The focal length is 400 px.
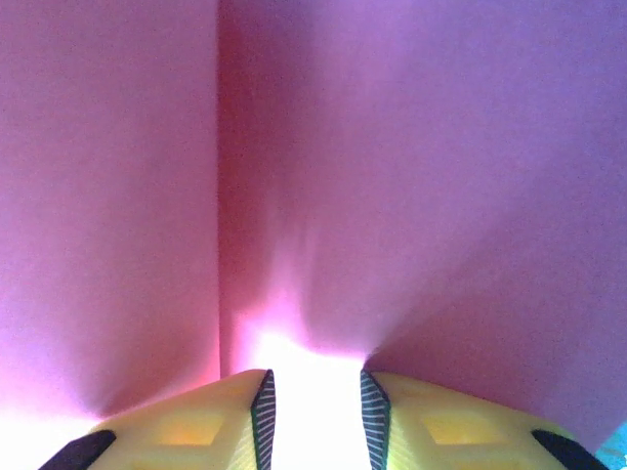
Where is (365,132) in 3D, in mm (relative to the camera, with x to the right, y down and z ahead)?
(9, -17, 67)

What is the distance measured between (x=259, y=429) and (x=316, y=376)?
25mm

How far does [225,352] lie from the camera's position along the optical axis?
11.2 cm

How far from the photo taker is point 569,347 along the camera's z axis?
6.6 cm

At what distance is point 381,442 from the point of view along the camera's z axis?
0.07m

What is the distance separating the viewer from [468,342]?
74 millimetres

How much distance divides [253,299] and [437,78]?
63mm

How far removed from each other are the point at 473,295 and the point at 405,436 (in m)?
0.03

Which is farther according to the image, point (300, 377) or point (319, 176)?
point (300, 377)

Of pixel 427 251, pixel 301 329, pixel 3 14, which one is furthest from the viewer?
pixel 301 329

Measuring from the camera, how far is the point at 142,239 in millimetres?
75

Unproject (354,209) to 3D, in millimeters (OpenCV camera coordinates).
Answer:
(8, -5, 74)

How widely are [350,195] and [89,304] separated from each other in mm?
50

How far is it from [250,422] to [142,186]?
0.148 ft

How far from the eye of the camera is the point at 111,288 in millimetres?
73

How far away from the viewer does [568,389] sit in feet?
0.22

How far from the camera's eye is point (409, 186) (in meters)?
0.07

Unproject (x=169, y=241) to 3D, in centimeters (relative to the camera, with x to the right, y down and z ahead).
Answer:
(-2.9, 0.1, 8.1)

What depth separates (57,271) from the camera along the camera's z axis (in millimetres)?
64

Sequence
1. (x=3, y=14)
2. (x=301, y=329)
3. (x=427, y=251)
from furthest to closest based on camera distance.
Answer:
(x=301, y=329), (x=427, y=251), (x=3, y=14)

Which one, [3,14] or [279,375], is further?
[279,375]

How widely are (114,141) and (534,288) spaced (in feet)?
0.24

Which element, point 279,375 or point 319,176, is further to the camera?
point 279,375
